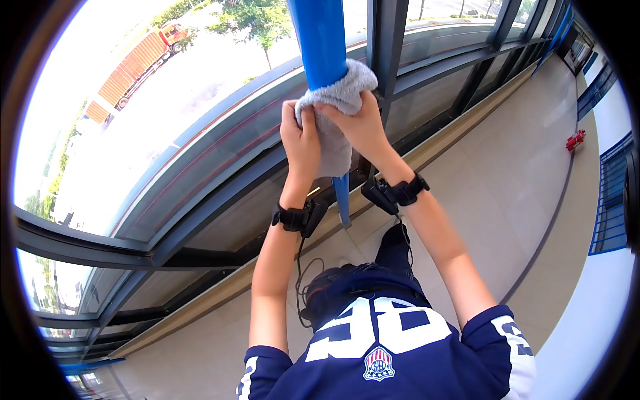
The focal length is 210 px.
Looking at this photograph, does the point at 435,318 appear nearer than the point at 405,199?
Yes

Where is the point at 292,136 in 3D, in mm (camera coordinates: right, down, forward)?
(-47, -91, 270)

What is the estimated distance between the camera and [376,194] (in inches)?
12.53

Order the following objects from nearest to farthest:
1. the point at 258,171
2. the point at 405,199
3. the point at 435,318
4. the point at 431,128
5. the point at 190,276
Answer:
the point at 435,318 → the point at 405,199 → the point at 258,171 → the point at 190,276 → the point at 431,128

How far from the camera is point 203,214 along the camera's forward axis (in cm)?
45.4

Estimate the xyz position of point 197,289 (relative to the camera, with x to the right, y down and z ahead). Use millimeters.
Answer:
(-781, 524, 976)

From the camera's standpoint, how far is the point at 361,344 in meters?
0.199

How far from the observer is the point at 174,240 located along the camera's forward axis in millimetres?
446

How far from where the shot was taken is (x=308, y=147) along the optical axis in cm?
27.4

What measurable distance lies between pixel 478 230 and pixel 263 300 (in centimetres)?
184.1

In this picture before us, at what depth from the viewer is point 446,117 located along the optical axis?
1.072m

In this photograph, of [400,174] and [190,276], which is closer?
[400,174]

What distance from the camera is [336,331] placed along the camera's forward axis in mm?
232

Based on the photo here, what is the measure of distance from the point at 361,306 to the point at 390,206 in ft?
0.564

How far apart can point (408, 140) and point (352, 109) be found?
0.966m

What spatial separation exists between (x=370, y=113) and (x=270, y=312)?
0.311m

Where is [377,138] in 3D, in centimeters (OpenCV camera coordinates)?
(6.2, -8.0, 23.9)

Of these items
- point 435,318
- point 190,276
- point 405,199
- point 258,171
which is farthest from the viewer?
point 190,276

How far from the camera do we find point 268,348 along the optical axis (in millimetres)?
214

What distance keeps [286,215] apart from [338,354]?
203mm

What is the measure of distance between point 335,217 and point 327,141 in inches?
34.70

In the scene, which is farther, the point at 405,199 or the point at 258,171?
the point at 258,171

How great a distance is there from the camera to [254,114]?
46.5 cm
